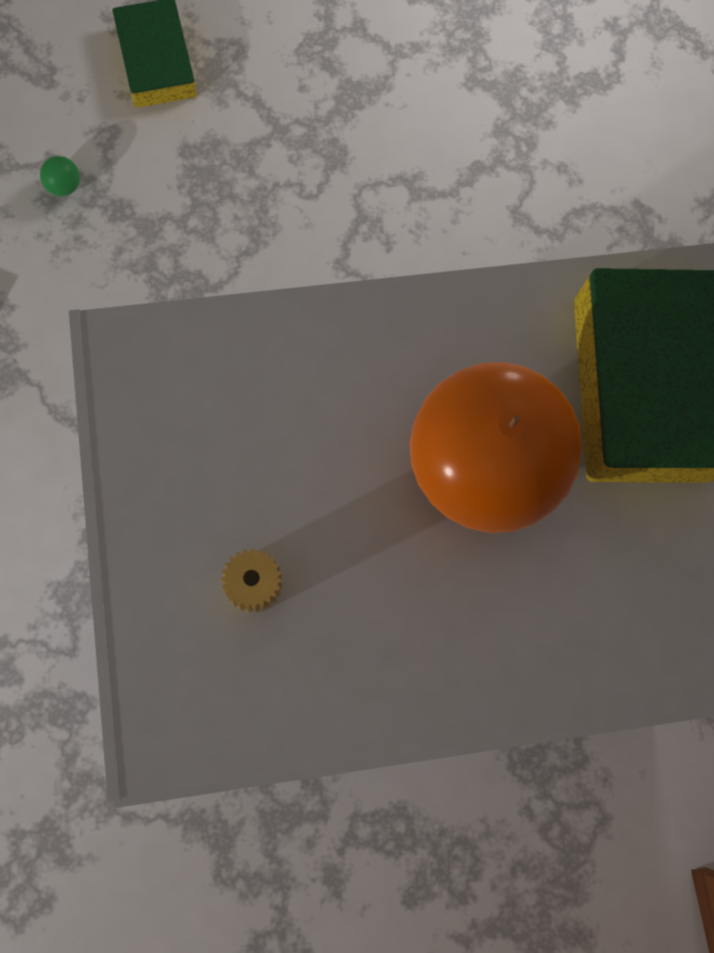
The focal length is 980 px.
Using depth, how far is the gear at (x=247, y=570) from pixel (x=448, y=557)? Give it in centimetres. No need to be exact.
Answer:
About 10 cm
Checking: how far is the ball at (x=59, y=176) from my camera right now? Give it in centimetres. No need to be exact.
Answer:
About 100 cm
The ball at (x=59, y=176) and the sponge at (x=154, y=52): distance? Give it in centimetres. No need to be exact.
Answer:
About 18 cm
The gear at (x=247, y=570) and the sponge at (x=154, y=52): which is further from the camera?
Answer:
The sponge
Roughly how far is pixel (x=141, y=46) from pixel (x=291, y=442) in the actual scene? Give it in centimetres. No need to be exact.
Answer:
About 71 cm
